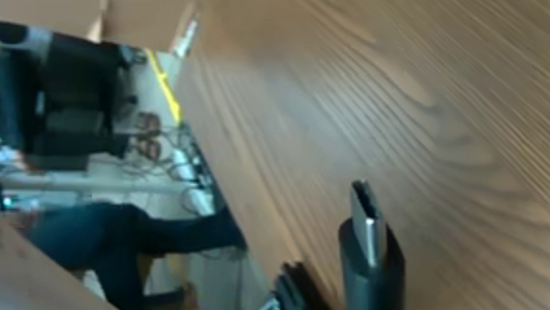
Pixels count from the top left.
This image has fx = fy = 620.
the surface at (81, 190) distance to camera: 3.305 metres
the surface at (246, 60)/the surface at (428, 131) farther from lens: The surface at (246, 60)
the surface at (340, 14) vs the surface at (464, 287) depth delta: 0.154 metres
